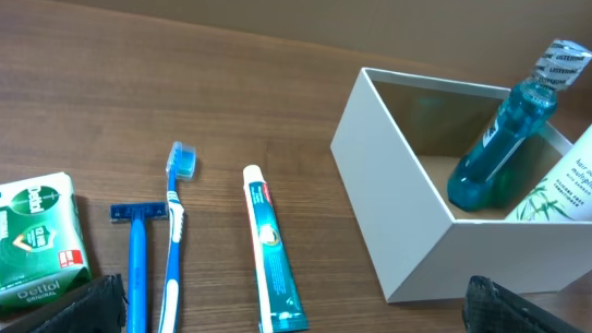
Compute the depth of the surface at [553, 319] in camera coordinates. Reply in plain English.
From the viewpoint of this photo, the surface at [553, 319] is 6.8 cm away.
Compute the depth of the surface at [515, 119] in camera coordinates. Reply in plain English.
From the viewpoint of this photo, the surface at [515, 119] is 30.5 cm away.
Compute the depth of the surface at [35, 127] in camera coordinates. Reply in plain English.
From the viewpoint of this photo, the surface at [35, 127] is 32.4 cm away.
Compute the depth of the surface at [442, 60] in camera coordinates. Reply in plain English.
From the viewpoint of this photo, the surface at [442, 60] is 67.6 cm away.
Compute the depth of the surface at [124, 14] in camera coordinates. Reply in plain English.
From the viewpoint of this photo, the surface at [124, 14] is 53.1 cm away.
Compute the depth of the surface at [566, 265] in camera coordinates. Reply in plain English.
From the viewpoint of this photo, the surface at [566, 265] is 27.7 cm away.
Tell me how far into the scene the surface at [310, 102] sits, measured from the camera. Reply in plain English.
Measured from the camera, the surface at [310, 102] is 46.8 cm away.
